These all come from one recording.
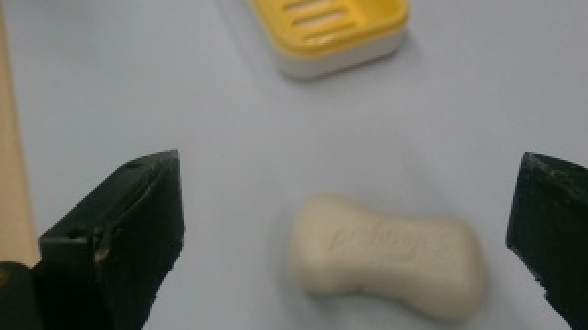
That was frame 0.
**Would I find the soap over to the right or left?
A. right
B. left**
A. right

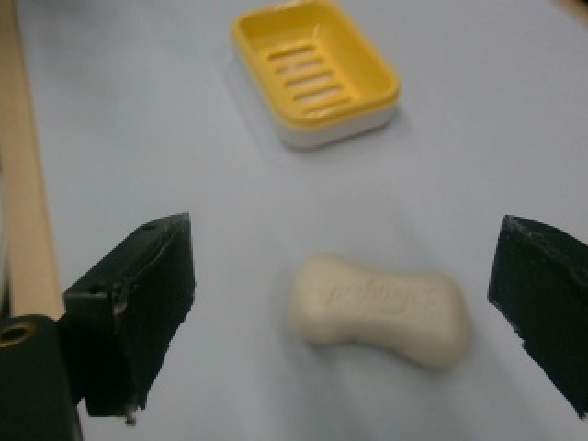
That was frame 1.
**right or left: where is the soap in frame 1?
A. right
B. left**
A. right

